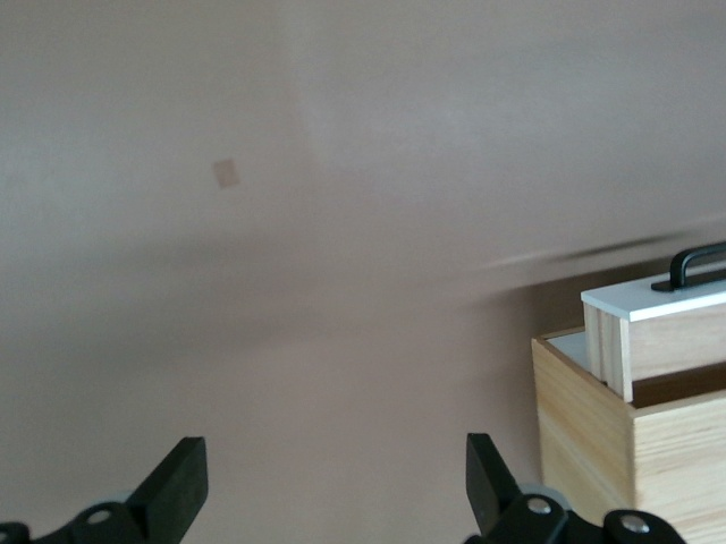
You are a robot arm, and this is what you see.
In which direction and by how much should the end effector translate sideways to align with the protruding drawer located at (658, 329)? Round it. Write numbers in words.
right by thirty-one centimetres

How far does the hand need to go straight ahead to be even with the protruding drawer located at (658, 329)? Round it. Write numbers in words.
twenty-eight centimetres

